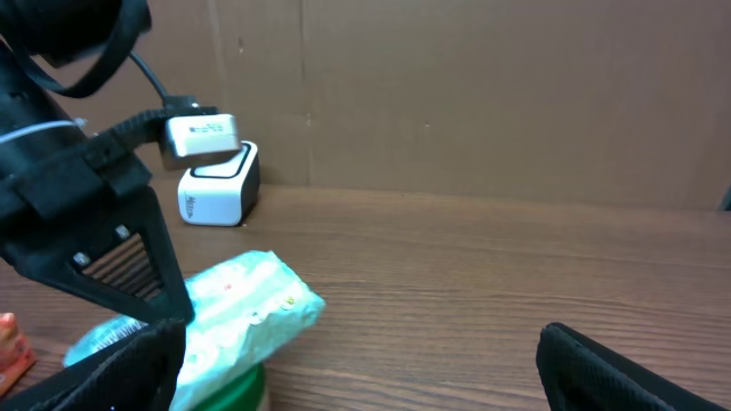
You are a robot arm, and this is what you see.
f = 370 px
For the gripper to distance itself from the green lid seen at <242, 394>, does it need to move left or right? right
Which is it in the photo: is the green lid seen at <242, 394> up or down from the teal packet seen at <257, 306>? down
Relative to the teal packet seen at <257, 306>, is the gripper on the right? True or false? true
